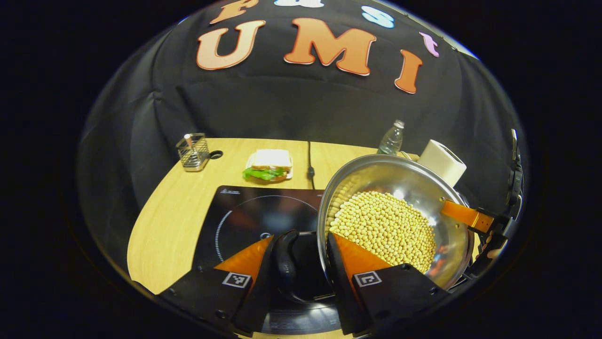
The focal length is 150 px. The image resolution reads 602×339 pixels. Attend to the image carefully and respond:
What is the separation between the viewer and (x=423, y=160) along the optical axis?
52.3cm

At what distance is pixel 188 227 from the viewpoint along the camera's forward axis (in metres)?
0.23

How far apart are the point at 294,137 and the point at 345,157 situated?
0.26 metres

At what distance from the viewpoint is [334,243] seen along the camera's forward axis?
107 millimetres

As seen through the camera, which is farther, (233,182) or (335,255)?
(233,182)

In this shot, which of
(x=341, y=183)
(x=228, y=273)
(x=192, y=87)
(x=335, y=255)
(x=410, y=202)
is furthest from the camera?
(x=192, y=87)

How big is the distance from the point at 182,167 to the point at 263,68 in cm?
49.8

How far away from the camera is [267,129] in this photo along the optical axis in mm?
612

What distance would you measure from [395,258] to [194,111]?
0.86m

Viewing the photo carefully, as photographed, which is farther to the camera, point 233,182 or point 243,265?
point 233,182

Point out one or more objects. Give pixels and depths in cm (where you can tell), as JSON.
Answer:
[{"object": "plate", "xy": [289, 175], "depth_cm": 39.3}, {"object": "black induction cooktop", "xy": [254, 212]}, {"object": "steel pot", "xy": [390, 179], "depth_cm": 20.0}, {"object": "wire holder", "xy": [193, 150]}]

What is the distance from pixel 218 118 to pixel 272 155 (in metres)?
0.40

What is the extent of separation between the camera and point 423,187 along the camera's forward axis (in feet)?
0.60

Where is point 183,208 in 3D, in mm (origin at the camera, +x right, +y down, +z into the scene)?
(-269, 94, 259)

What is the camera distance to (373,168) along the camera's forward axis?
0.618 ft

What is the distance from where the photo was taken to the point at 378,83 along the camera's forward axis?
0.48 meters

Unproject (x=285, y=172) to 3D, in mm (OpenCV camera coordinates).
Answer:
(-38, 1, 382)

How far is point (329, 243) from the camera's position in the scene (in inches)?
4.24
